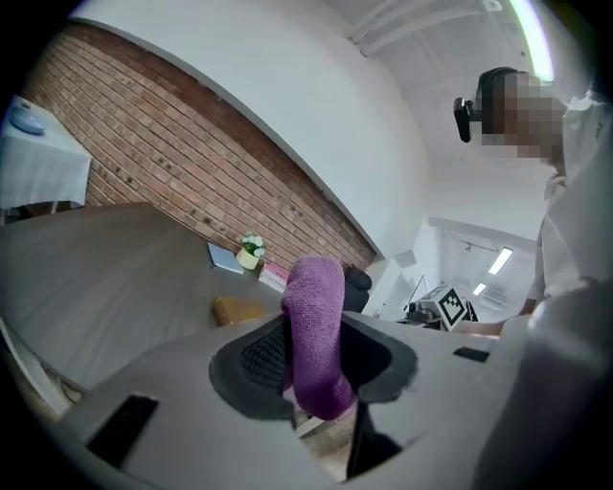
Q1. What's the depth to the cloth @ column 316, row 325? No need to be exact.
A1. Around 85 millimeters

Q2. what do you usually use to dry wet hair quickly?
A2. A hair dryer

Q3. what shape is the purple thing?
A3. It's a long, rounded shape, a bit like a thick tube.

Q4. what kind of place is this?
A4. It's an indoor room with a brick wall and tables.

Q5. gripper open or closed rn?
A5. Closed on something

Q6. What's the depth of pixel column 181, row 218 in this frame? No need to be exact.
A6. Around 617 millimeters

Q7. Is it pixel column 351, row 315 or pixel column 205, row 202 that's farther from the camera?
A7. Pixel column 205, row 202

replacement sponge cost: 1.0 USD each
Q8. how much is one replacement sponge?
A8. A replacement sponge costs 1.0 USD.

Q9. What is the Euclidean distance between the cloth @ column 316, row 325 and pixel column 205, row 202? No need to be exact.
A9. Around 851 millimeters

